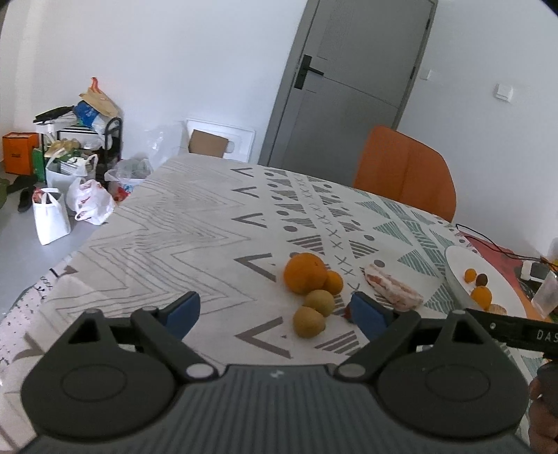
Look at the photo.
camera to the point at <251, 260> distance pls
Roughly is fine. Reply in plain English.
Looking through the camera, the point at <251, 260> is about 27 cm away.
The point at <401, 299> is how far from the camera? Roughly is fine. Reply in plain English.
From the lens, the point at <401, 299> is about 27 cm away.
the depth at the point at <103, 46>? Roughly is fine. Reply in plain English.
From the viewpoint of this photo, the point at <103, 46> is 109 cm away.
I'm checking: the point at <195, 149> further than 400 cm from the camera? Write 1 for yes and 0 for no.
0
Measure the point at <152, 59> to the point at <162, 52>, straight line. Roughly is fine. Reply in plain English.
The Euclidean distance from the point at <152, 59> to the point at <162, 52> measures 8 cm.
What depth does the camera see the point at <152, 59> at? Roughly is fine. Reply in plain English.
The range from the camera to the point at <152, 59> is 124 cm.
